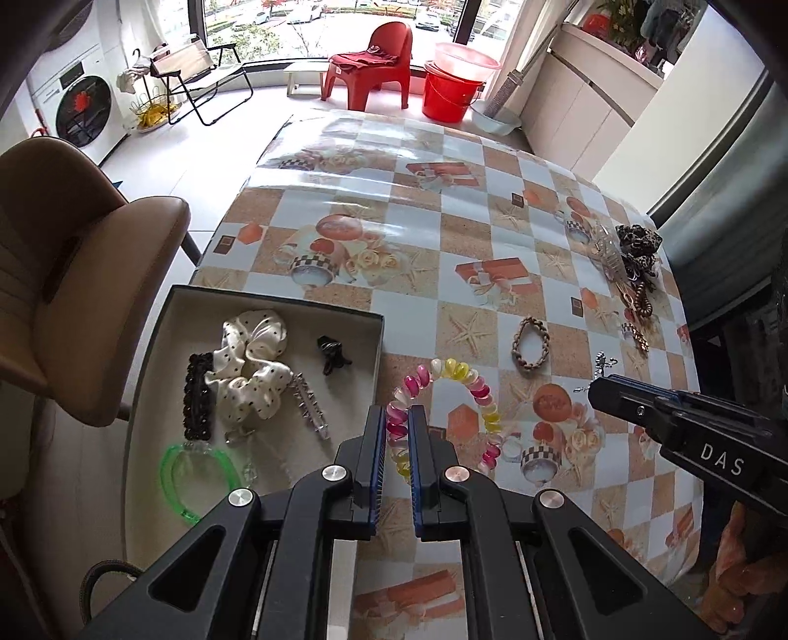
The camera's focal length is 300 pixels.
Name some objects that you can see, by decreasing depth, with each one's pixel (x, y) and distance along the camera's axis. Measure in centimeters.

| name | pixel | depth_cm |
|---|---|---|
| red plastic bucket | [447, 98] | 124.3 |
| brown braided bracelet | [643, 307] | 35.6 |
| white rectangular tray | [190, 320] | 25.0 |
| black hair claw clip | [331, 348] | 24.7 |
| green bracelet | [167, 463] | 19.0 |

